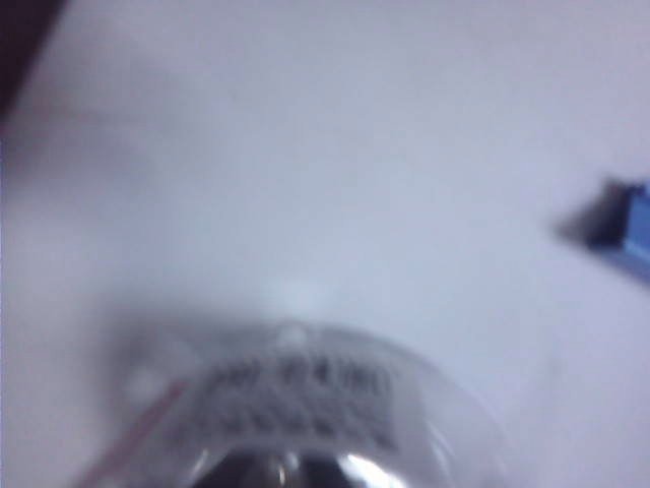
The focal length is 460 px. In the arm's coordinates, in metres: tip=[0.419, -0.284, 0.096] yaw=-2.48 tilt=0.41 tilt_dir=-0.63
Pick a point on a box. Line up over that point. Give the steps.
Box: pixel (305, 406)
Going straight down, the gripper lands at: (289, 427)
Gap right in the picture ≈ 0.003 m
Gap up in the picture ≈ 0.004 m
Picture right, in the arm's axes = (cos(yaw), sin(yaw)) = (cos(-2.48), sin(-2.48)) = (-0.789, -0.614)
Picture up, in the arm's axes = (-sin(yaw), cos(yaw)) = (0.614, -0.789)
Move = gap right × picture right + gap up × picture up = 0.003 × (-0.789, -0.614) + 0.004 × (0.614, -0.789) = (0.000, -0.005) m
Goal = tip + move = (0.419, -0.284) + (0.000, -0.005) = (0.419, -0.289) m
Length of the move = √(0.000² + (-0.005)²) = 0.005 m
Lined up already (within 0.02 m)? 0.005 < 0.02, so yes
